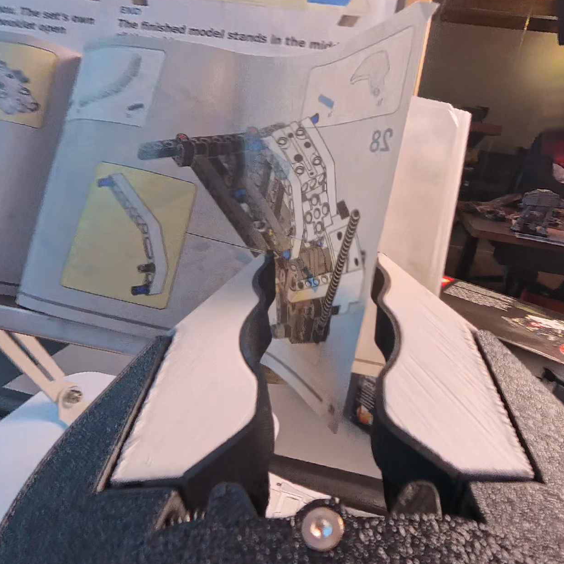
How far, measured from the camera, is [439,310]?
3.83 inches

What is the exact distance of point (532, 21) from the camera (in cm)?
294.4

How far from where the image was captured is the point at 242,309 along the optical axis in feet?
0.341

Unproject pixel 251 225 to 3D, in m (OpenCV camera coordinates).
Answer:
(-0.012, -0.024, 0.162)

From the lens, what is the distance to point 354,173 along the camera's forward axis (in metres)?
0.104

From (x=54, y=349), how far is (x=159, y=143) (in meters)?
0.359

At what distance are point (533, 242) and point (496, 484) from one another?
1.555 meters

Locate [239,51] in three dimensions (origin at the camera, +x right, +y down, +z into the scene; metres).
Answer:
(-0.020, -0.114, 0.190)

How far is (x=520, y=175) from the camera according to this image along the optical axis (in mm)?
1686

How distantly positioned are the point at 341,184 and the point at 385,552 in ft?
0.291

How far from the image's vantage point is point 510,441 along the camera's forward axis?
62mm

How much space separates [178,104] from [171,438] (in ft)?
0.517

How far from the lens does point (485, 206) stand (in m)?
1.598

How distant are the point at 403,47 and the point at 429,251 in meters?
0.091

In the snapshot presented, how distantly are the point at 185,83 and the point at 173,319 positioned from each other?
0.109m

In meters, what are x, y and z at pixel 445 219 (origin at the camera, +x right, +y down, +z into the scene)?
(0.077, -0.029, 0.165)

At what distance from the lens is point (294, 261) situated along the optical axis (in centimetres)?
12.3

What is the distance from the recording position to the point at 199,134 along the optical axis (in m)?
0.176
